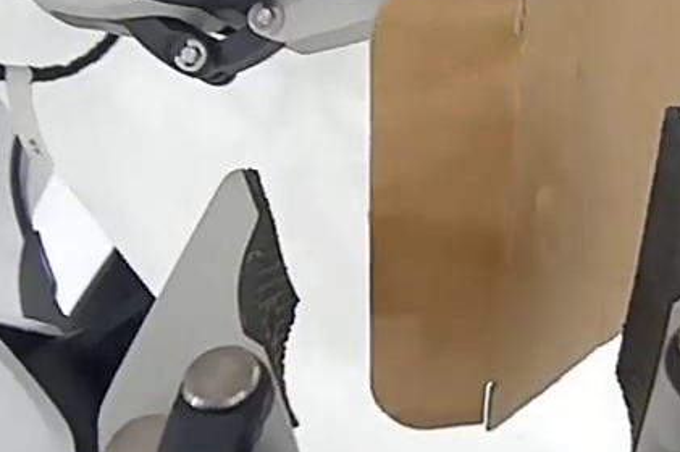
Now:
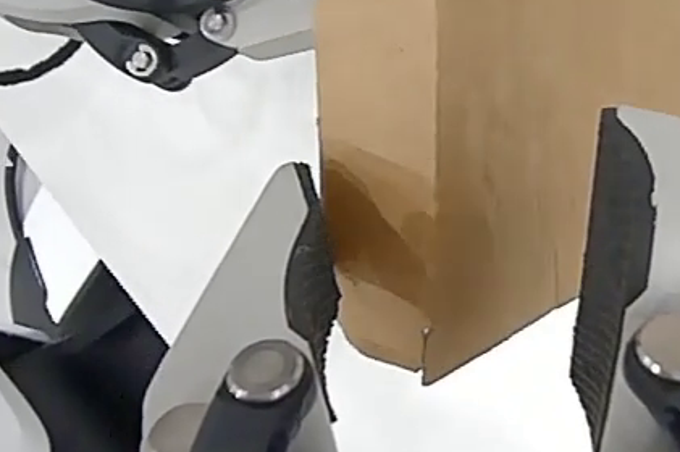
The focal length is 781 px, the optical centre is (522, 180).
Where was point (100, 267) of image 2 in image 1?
[116, 257]
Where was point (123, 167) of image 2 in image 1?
[146, 161]
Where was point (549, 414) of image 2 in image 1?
[573, 406]
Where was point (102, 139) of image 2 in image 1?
[125, 133]
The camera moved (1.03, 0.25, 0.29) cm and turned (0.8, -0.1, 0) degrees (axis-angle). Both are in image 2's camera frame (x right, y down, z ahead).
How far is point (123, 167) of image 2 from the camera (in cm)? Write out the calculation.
Match in image 1: (146, 161)
Lens distortion: small
Corrected for the turn = (146, 161) rotated by (-0.8, 0.1, 0) degrees = (148, 172)
Shift in x = 148 − 123 = 25 px
Pixels from centre = 148 − 522 = -374 px
Depth = (focal length × move right − pixels from centre × move ahead) / shift = (781 × 1.03 − (-374) × 0.29) / 25 = (804.43 − (-108.46)) / 25 = 912.89 / 25 = 36.5 cm
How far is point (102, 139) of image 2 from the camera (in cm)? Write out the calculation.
Match in image 1: (125, 133)
Lens distortion: small
Corrected for the turn = (125, 133) rotated by (-0.8, 0.1, 0) degrees = (127, 144)
Shift in x = 127 − 102 = 25 px
Pixels from centre = 127 − 522 = -395 px
Depth = (focal length × move right − pixels from centre × move ahead) / shift = (781 × 1.03 − (-395) × 0.29) / 25 = (804.43 − (-114.55)) / 25 = 918.98 / 25 = 36.8 cm
